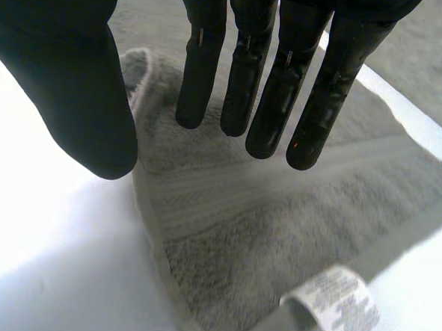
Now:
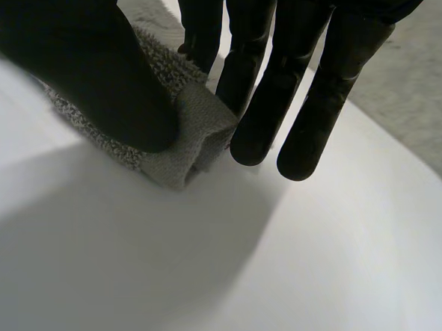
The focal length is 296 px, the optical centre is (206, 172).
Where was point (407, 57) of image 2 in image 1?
out of view
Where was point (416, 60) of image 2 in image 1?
out of view
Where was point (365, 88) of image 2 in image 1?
out of view
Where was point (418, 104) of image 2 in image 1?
out of view
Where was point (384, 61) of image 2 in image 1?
out of view
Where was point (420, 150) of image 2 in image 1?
out of view
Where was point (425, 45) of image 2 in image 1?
out of view
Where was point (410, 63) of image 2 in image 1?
out of view
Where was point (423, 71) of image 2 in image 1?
out of view
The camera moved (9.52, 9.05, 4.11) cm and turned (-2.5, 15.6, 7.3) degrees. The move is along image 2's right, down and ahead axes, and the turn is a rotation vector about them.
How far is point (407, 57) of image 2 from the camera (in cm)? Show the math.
Same point in image 1: out of view, so can't triangulate
Estimated depth ~ 48.6 cm
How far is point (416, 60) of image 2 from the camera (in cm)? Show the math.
Same point in image 1: out of view, so can't triangulate
Estimated depth ~ 48.2 cm
